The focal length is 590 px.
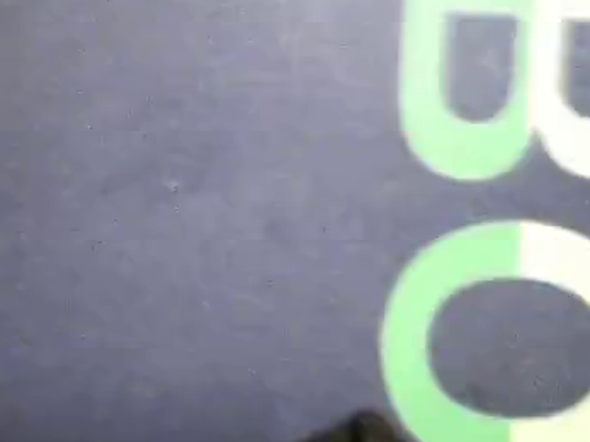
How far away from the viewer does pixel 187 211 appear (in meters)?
0.08

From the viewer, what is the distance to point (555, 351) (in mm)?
84

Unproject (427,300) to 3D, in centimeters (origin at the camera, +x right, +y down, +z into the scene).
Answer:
(1.8, 1.1, 8.3)

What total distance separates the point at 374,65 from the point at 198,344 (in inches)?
1.78

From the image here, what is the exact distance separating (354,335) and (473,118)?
3.4 cm

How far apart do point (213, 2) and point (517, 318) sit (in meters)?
0.06

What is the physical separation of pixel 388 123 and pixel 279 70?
17 mm

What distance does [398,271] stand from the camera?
82 mm

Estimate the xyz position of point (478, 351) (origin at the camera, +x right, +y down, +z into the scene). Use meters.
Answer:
(0.025, 0.018, 0.084)

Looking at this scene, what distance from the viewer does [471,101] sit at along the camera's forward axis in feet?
0.27

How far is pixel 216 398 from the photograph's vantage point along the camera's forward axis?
82mm

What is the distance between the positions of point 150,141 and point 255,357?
0.108 ft

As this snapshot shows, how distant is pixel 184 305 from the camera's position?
0.08 metres

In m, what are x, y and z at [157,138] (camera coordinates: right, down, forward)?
(-0.019, -0.011, 0.079)

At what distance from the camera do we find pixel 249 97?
3.14 inches

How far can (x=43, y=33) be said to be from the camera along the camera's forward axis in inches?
3.05

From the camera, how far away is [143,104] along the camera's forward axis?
0.259 ft

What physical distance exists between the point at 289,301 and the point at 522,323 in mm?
32
